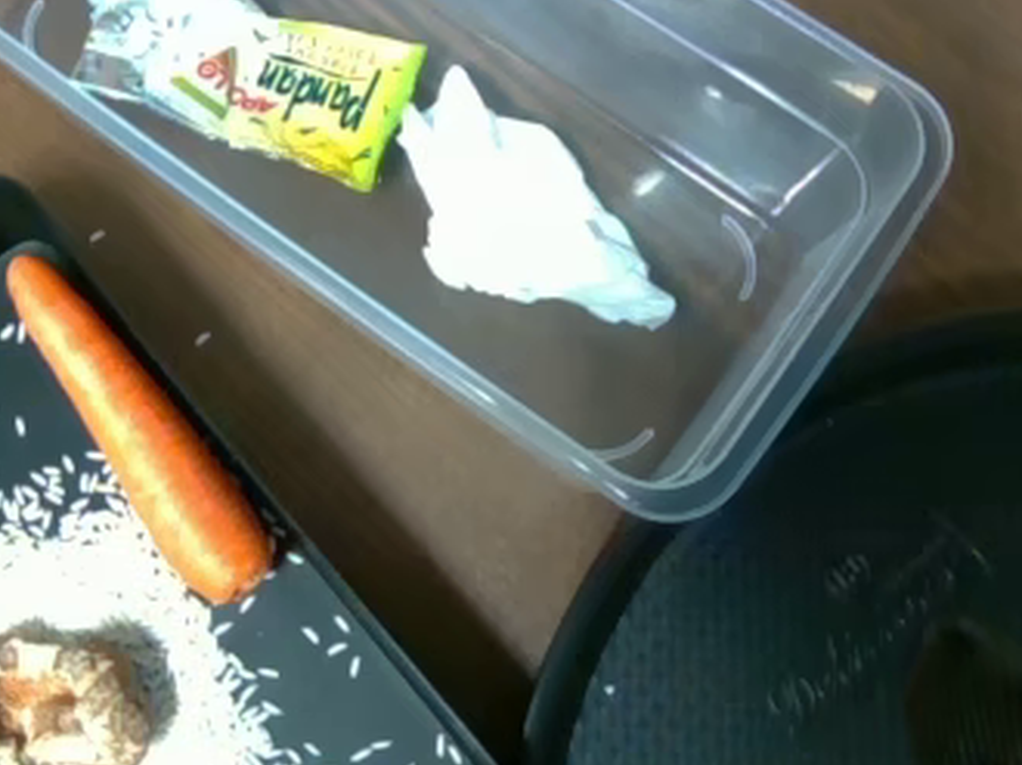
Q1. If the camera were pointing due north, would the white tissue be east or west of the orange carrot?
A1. east

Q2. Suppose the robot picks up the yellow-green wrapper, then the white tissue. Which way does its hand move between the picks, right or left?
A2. right

